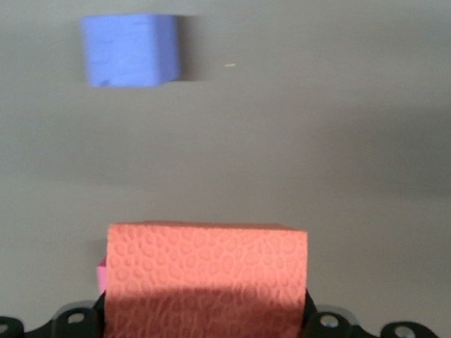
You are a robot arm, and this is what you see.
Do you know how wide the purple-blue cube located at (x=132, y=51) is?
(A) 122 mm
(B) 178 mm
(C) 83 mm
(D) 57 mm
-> D
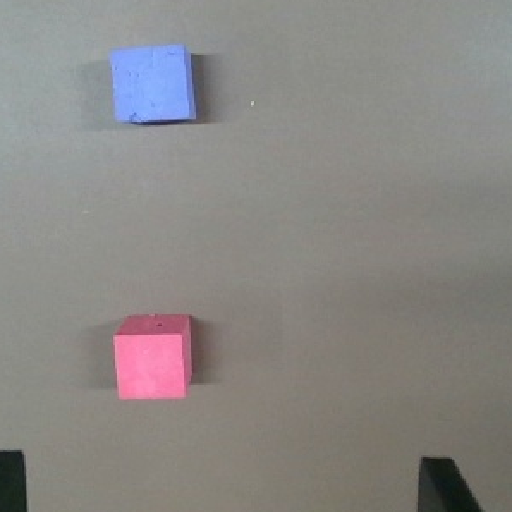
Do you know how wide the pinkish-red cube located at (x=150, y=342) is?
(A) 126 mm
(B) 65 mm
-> B
